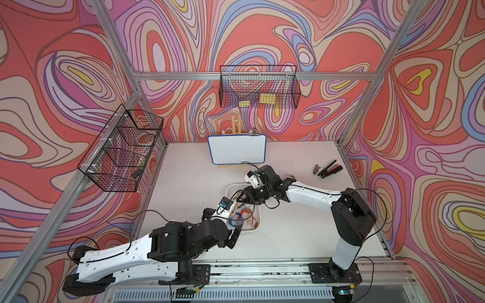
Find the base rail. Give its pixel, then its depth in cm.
(285, 281), 74.2 cm
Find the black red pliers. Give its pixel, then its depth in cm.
(323, 172), 103.4 cm
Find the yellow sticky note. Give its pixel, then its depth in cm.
(270, 98), 91.3 cm
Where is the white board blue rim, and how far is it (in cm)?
(224, 149), 98.8 cm
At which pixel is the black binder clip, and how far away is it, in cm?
(254, 133), 91.7 cm
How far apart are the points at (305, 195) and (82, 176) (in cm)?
72.9
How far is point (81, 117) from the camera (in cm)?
63.9
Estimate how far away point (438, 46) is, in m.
0.63
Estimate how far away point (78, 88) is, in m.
0.63
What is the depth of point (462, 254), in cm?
57.0
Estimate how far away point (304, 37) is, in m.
0.82
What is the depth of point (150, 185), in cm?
107.4
